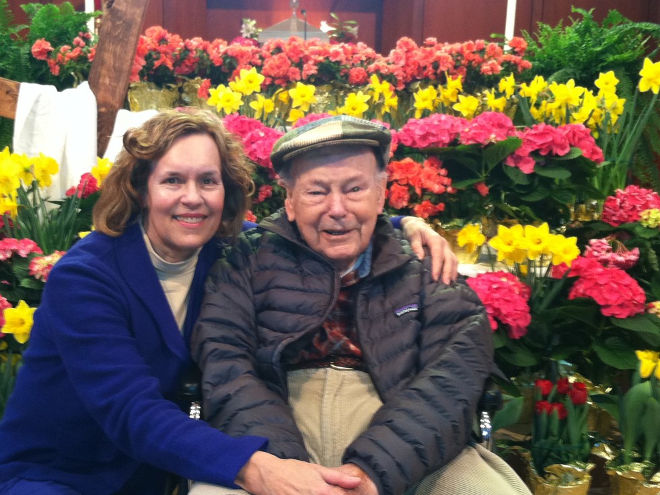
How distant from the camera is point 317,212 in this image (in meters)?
1.53

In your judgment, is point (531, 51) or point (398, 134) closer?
point (398, 134)

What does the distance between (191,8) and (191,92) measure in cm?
483

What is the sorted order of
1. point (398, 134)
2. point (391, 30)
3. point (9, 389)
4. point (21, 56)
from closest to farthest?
point (9, 389) → point (398, 134) → point (21, 56) → point (391, 30)

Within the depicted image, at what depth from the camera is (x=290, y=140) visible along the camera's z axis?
154 centimetres

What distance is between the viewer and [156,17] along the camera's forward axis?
7227mm

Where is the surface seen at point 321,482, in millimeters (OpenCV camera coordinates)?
(-13, 371, 1249)

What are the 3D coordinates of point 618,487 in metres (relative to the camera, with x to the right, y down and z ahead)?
(0.68, 0.57, 1.88)

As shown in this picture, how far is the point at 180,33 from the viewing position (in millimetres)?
7425

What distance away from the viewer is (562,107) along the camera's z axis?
8.67ft

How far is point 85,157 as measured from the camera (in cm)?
253

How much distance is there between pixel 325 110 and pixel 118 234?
167 centimetres

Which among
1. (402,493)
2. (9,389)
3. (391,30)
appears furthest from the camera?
(391,30)

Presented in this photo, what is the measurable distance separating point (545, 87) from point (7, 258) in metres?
1.81

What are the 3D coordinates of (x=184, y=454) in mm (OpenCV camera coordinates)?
(-235, 334, 1266)

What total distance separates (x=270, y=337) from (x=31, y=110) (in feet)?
4.98

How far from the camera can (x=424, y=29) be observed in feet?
24.3

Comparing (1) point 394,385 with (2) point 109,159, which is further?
(2) point 109,159

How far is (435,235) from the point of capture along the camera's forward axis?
165 cm

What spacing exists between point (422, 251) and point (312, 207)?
0.81ft

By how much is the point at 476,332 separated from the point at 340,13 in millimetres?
6813

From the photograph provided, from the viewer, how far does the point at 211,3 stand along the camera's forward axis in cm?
771

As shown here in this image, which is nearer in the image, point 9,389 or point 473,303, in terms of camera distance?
point 473,303
